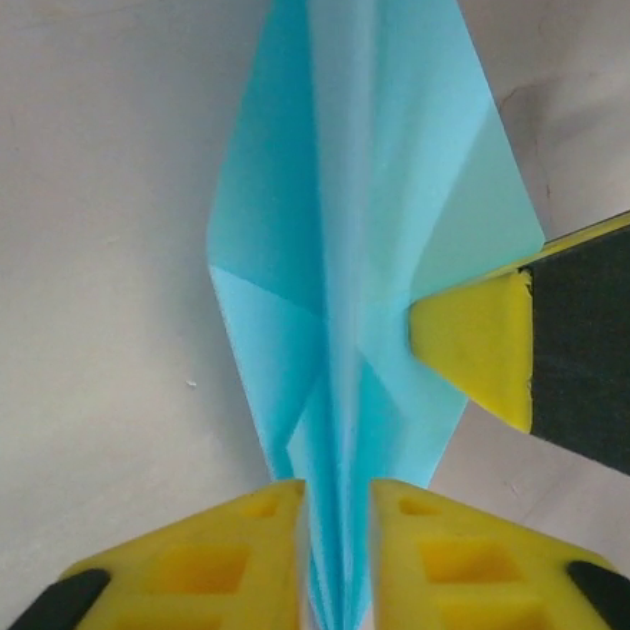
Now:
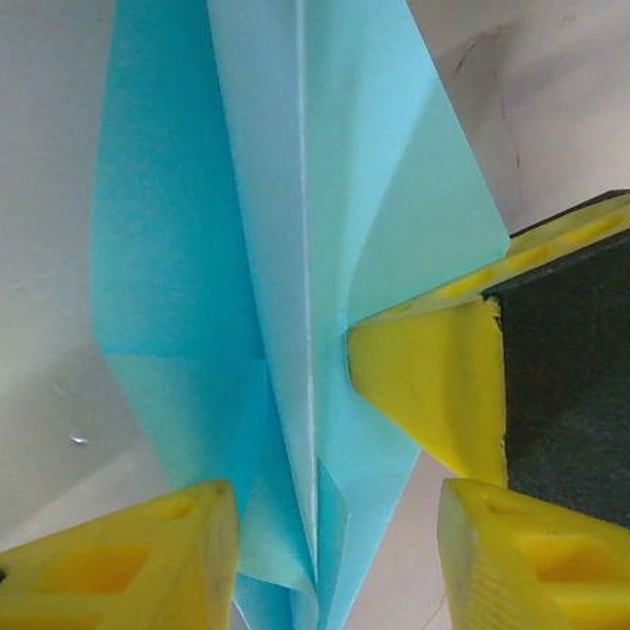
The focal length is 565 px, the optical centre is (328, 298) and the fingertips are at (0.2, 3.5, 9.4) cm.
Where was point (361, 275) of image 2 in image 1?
[422, 265]
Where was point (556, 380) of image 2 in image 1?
[573, 336]
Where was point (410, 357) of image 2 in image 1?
[460, 325]
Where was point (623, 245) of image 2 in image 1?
[627, 233]
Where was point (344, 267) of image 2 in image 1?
[409, 257]
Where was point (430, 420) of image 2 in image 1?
[472, 371]
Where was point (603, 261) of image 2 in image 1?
[612, 244]
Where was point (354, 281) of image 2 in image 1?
[416, 269]
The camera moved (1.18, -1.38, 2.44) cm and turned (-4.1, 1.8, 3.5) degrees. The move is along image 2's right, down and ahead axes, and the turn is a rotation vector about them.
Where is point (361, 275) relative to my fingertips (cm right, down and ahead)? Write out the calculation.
Same point in image 1: (422, 265)
Lens distortion: small
Without the rotation = (422, 265) rotated by (4.1, -1.8, -3.5) degrees = (401, 219)
Disparity in y = 219 - 275 = -56 px
Pixels from centre = 219 - 298 = -79 px
Depth = (focal length * move down - pixels from centre * move ahead) / disparity = (565 * (-1.38) - (-79) * 2.44) / (-56) = (-779.7 - (-192.76)) / (-56) = -586.94 / (-56) = 10.5 cm
Right of the camera = (x - centre x) * depth / focal length = (361 - 328) * 10.5 / 565 = 0.6 cm
Down from the camera = (y - centre y) * depth / focal length = (275 - 298) * 10.5 / 565 = -0.4 cm
From the fingertips = (right, down, depth) - fingertips = (0.6, -0.4, 10.5) - (0.2, 3.5, 9.4) = (0.4, -3.9, 1.1) cm
Between the fingers? no
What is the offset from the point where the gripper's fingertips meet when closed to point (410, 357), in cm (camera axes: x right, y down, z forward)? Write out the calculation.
Same point in image 1: (460, 325)
Lens distortion: small
Without the rotation = (460, 325) rotated by (4.1, -1.8, -3.5) degrees = (442, 277)
Disparity in y = 277 - 357 = -80 px
Pixels from centre = 277 - 298 = -21 px
Depth = (focal length * move down - pixels from centre * move ahead) / disparity = (565 * (-1.38) - (-21) * 2.44) / (-80) = (-779.7 - (-51.24)) / (-80) = -728.46 / (-80) = 9.1 cm
Right of the camera = (x - centre x) * depth / focal length = (410 - 328) * 9.1 / 565 = 1.3 cm
Down from the camera = (y - centre y) * depth / focal length = (357 - 298) * 9.1 / 565 = 1.0 cm
From the fingertips = (right, down, depth) - fingertips = (1.3, 1.0, 9.1) - (0.2, 3.5, 9.4) = (1.1, -2.5, -0.3) cm
Between the fingers? no
